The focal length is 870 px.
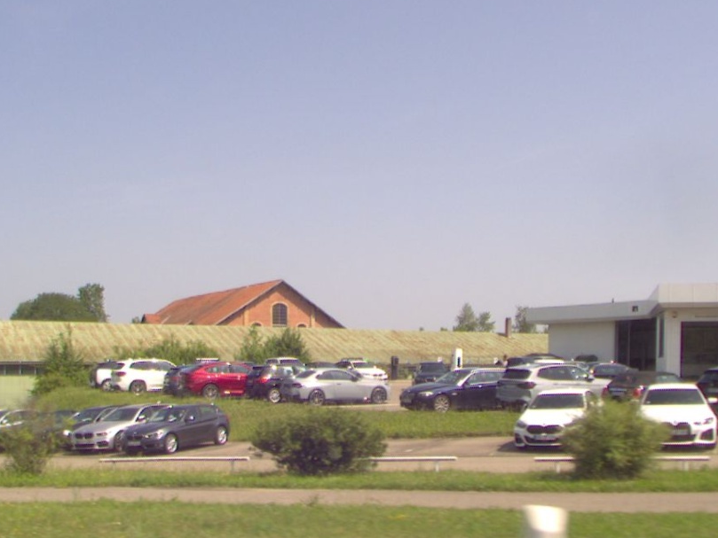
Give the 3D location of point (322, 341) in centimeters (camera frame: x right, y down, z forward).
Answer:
(-319, 601, 7464)

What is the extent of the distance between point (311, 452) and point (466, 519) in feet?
19.1

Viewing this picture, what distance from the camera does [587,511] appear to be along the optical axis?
37.1 feet

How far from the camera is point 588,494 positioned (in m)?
13.5

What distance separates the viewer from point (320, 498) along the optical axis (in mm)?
12055

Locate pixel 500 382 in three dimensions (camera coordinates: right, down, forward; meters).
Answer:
(4.74, 3.70, 29.53)

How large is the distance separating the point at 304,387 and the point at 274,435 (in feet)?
54.8

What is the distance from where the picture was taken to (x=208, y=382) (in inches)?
1424

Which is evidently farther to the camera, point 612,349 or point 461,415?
point 612,349

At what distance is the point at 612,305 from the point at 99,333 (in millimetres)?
38277

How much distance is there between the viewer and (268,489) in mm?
14181

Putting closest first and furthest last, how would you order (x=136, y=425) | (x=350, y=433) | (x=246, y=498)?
(x=246, y=498) < (x=350, y=433) < (x=136, y=425)

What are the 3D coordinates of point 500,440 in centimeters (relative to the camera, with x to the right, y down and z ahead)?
(397, 468, 2455)

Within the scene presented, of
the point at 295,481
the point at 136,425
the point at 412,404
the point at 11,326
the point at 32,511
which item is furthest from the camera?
the point at 11,326

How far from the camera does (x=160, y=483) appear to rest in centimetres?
1479

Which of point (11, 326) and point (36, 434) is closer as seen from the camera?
point (36, 434)

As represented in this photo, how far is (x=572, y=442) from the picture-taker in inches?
589

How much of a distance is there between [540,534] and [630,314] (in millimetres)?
55373

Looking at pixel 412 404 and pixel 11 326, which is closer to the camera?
pixel 412 404

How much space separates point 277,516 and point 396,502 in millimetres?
1984

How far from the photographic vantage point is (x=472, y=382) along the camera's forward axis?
3034 cm

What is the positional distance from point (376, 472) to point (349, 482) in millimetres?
1428

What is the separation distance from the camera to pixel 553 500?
1286 centimetres
